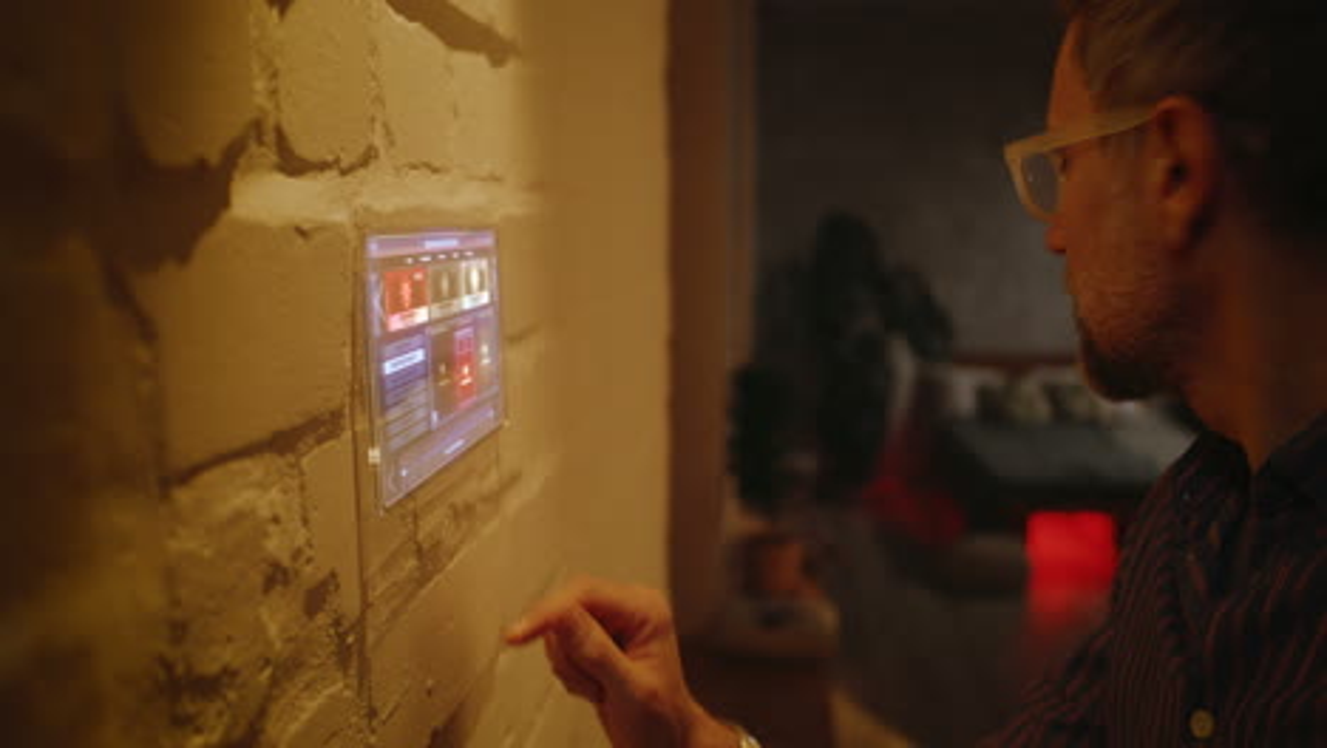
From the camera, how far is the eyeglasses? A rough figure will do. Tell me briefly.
Its depth is about 69 centimetres.

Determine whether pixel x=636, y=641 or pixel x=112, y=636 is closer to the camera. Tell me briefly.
Should be pixel x=112, y=636.

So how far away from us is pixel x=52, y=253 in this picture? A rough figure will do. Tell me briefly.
It's roughly 36 centimetres from the lens.

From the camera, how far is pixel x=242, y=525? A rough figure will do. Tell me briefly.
Somewhere near 43 centimetres.

